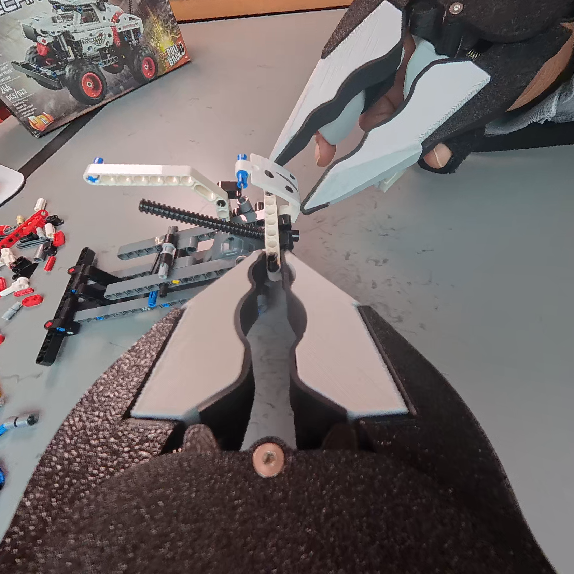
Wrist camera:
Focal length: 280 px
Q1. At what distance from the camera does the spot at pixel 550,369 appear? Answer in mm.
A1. 157 mm.

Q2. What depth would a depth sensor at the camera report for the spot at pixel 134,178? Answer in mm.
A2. 141 mm.

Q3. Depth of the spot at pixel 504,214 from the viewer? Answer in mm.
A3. 213 mm.

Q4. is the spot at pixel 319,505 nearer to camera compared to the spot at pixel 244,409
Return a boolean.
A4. True

